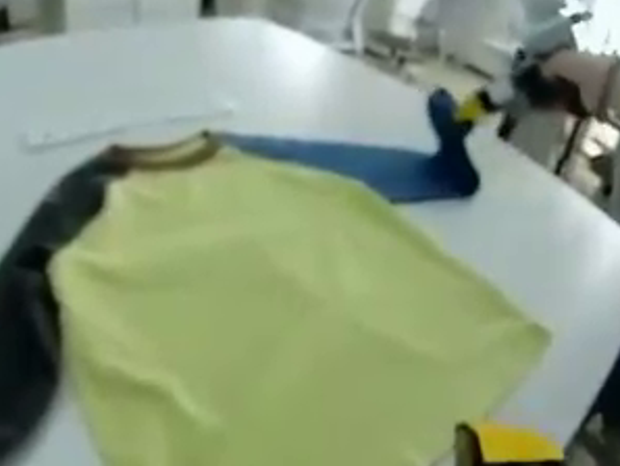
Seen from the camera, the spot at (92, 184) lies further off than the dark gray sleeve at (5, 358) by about 6.1 in.
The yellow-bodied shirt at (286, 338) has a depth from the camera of 12.1 in.
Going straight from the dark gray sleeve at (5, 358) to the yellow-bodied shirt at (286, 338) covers 7.7 in.
